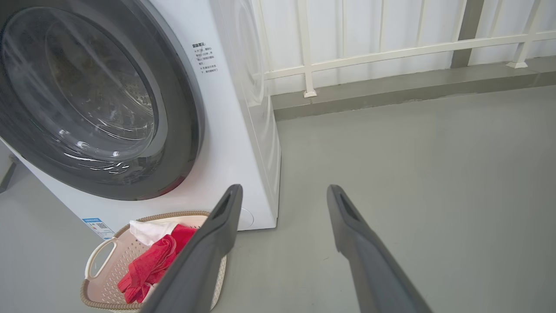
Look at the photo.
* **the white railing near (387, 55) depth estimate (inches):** 45
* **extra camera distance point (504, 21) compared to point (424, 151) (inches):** 9
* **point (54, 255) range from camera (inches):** 29
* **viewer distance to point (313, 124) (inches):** 46
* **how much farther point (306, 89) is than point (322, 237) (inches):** 28
